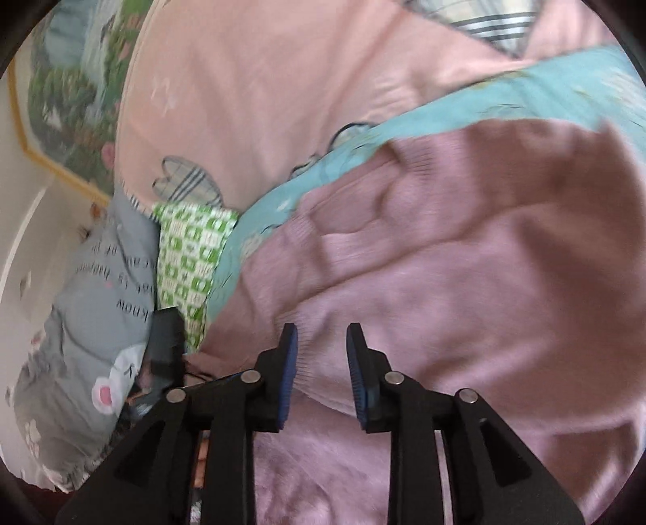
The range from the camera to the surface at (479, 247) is 14.8 cm.
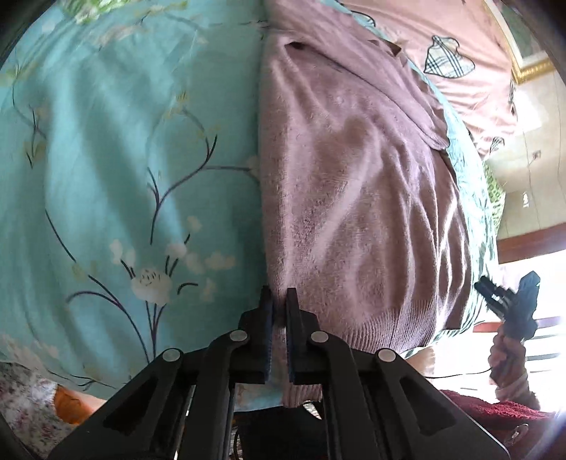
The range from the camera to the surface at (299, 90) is 19.1 cm.
